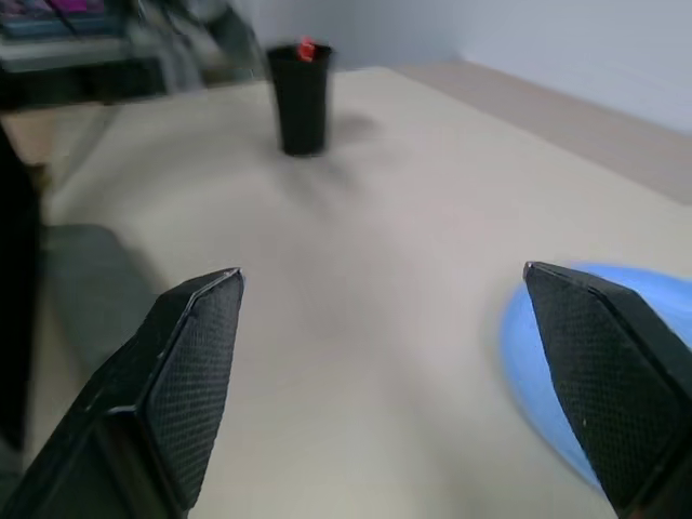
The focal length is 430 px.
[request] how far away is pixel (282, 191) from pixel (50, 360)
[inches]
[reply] About 10.1 in, straight-line.
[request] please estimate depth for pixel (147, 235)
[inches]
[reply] It's about 15.6 in away.
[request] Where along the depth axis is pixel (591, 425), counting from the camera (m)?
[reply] Pixel (591, 425) sits about 0.074 m away.
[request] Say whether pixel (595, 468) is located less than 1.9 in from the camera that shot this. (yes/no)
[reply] no
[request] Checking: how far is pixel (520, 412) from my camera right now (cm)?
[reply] Approximately 24.4 cm.
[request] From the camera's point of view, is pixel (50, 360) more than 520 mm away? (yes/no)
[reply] no
